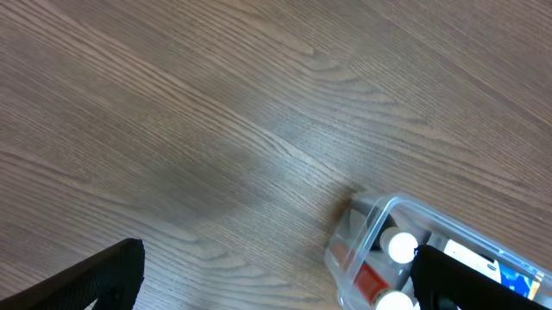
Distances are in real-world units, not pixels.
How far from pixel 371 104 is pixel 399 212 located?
0.503 ft

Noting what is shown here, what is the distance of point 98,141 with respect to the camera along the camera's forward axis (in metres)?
0.331

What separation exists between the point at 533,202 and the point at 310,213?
1.120 feet

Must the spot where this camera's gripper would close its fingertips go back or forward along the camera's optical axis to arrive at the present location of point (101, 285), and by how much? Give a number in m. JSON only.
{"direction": "back", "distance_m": 0.022}

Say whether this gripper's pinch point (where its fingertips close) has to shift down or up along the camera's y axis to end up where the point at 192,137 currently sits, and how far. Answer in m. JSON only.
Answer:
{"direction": "up", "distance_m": 0.057}

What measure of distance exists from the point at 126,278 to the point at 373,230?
0.246 m

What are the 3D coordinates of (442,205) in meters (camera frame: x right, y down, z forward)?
(0.233, 0.070, 0.394)

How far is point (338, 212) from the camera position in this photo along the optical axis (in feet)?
1.226

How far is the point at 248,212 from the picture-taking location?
1.174 feet

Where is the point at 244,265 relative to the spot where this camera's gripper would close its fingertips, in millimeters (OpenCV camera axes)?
(-41, 108, 265)

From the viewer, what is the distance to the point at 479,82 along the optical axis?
39.4cm

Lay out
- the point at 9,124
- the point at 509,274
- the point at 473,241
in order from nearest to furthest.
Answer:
1. the point at 9,124
2. the point at 509,274
3. the point at 473,241

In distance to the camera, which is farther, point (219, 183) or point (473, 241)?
point (473, 241)

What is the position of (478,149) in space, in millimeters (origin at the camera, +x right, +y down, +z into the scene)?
(288, -9, 398)

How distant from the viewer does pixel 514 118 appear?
1.324 ft

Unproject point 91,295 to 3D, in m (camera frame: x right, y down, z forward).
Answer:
(-0.047, 0.036, 0.070)

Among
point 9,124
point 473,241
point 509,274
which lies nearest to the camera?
point 9,124

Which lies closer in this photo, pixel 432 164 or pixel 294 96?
pixel 294 96

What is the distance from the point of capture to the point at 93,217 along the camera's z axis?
1.095 ft

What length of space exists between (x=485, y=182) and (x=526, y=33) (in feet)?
0.733

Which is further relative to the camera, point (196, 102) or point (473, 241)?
point (473, 241)

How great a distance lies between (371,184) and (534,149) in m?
0.260

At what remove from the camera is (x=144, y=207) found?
341 millimetres

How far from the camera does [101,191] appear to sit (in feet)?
1.095

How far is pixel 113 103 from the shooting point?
0.332 meters

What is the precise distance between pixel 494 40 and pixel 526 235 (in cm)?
29.0

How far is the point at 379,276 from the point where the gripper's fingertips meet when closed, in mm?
230
